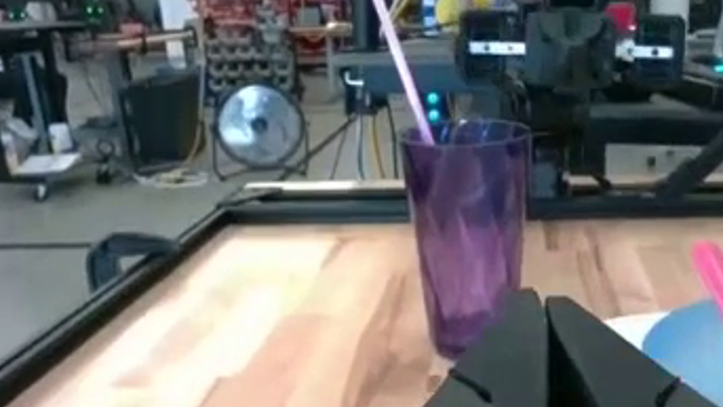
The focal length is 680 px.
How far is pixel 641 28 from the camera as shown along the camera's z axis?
1.753ft

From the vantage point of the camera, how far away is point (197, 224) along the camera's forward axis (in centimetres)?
62.1

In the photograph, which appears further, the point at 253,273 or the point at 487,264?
the point at 253,273

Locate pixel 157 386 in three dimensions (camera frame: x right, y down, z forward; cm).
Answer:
(-11.3, 10.4, 41.3)

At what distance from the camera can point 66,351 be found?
0.463 meters

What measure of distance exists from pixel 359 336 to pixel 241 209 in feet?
0.805

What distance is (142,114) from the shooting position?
3822mm

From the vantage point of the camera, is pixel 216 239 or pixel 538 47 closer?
pixel 538 47

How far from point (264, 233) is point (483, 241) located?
262mm

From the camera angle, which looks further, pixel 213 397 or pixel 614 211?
pixel 614 211

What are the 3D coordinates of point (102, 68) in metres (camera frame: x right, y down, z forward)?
(-1.536, -0.819, 4.486)

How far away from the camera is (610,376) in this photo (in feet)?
0.238

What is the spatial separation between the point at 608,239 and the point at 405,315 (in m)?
0.187

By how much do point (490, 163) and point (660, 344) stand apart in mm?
135

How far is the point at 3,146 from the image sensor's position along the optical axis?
152.37 inches

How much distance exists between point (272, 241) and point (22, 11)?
4.025 meters

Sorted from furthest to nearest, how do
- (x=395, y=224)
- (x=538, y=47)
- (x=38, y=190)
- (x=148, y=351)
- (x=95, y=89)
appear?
(x=95, y=89)
(x=38, y=190)
(x=395, y=224)
(x=538, y=47)
(x=148, y=351)

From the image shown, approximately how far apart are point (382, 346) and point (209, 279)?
0.169 meters

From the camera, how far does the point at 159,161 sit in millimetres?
3820

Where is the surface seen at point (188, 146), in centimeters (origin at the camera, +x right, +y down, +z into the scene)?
(-90.9, -30.8, 393.5)

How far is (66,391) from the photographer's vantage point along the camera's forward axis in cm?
42.0

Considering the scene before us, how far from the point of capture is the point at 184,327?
1.544 ft

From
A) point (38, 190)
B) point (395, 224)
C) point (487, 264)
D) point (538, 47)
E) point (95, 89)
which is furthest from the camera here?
point (95, 89)
